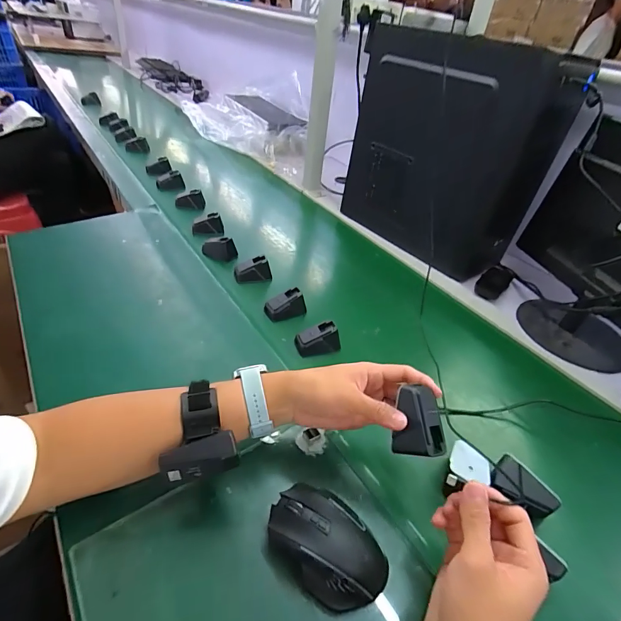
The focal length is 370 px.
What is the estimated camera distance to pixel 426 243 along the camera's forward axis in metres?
0.807

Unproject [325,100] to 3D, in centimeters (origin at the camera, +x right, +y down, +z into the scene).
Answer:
(4.7, -64.3, 114.0)

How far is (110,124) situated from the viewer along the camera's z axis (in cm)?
130.9

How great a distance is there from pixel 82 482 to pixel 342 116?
149.4 centimetres

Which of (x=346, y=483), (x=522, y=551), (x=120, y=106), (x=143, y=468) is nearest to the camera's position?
(x=522, y=551)

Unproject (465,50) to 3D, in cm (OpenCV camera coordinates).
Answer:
(24.3, -41.0, 58.6)

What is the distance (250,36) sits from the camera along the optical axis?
1.576 meters

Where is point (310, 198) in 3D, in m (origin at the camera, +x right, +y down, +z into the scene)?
(0.001, -0.312, 1.038)

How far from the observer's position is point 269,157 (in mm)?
1287

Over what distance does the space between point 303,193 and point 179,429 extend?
0.850 m

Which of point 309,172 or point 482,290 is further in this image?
point 309,172

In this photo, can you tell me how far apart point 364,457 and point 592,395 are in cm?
37.3

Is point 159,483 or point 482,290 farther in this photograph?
point 482,290

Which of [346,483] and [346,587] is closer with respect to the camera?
[346,587]

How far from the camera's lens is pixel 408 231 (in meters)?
0.845

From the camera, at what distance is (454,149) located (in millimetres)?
733

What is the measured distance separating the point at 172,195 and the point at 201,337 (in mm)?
540

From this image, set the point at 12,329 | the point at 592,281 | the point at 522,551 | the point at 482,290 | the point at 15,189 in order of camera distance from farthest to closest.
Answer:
the point at 15,189
the point at 12,329
the point at 482,290
the point at 592,281
the point at 522,551

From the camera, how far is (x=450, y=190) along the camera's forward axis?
2.517ft

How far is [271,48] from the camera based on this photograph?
154.7 centimetres

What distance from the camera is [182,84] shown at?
1.976m

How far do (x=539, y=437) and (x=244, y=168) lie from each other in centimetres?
117.1

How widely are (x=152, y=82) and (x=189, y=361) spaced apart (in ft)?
6.755
